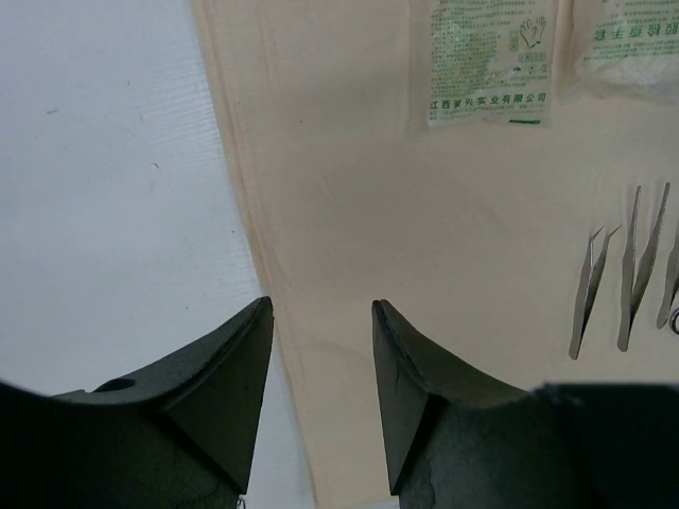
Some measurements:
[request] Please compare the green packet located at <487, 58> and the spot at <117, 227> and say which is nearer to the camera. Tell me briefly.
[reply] The green packet located at <487, 58>.
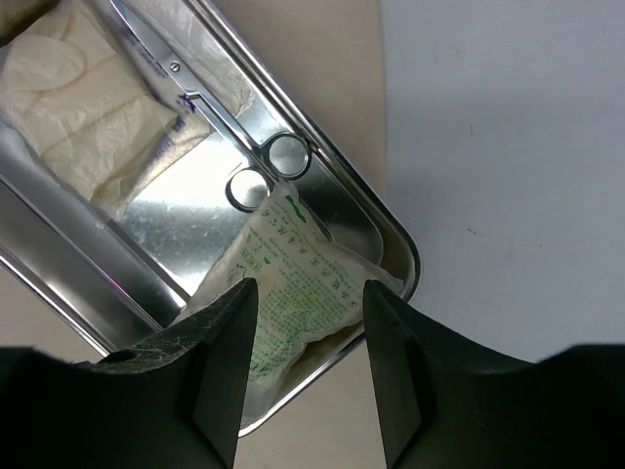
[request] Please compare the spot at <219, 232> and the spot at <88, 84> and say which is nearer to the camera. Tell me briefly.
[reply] The spot at <88, 84>.
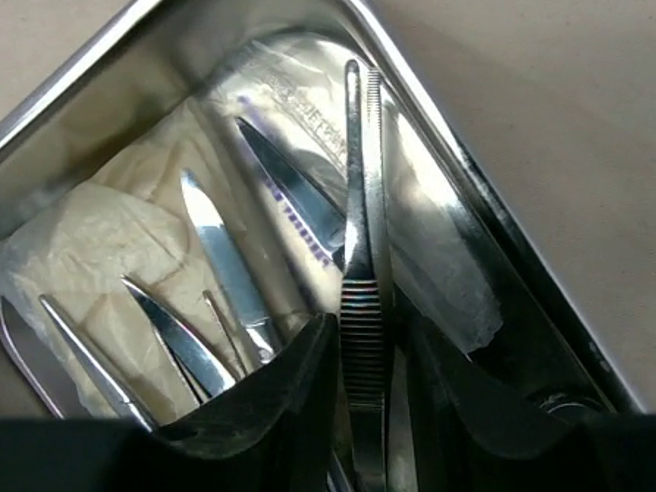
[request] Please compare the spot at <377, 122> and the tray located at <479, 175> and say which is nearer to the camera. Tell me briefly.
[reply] The tray located at <479, 175>.
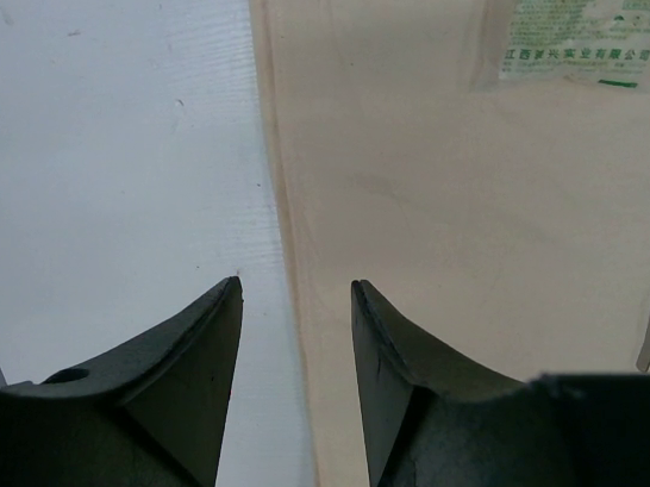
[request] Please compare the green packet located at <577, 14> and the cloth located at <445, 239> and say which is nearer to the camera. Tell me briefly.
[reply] The green packet.
